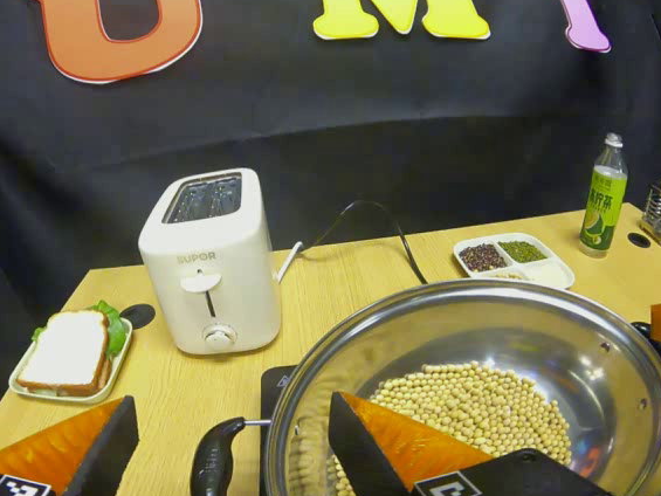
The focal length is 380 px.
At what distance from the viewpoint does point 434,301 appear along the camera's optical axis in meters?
0.260

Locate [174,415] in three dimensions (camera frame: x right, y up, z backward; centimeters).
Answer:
(-13.0, -17.4, -28.3)

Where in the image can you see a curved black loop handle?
(215, 472)

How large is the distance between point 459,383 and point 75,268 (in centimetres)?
67.1

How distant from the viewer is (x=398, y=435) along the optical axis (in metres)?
0.111

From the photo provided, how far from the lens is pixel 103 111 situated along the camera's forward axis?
1.535 ft

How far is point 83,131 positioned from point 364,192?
48.1 cm

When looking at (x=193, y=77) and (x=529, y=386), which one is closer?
(x=529, y=386)

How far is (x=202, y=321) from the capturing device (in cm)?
33.5

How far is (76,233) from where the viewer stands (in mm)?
555

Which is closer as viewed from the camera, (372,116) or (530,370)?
(530,370)

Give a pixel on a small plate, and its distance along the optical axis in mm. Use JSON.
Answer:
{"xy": [84, 400], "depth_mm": 275}

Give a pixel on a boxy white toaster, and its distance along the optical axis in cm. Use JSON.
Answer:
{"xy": [209, 269], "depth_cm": 30.9}

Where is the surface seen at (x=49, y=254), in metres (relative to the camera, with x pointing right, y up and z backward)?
(-0.520, -0.015, -0.557)

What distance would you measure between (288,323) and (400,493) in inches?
13.43

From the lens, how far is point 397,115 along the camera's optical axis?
1.892 ft

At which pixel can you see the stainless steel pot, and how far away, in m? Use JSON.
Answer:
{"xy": [477, 427], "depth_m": 0.226}

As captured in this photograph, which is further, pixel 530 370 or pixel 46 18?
pixel 46 18

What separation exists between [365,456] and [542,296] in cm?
22.2

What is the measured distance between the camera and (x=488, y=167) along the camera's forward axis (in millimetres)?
655

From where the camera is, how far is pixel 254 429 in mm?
265
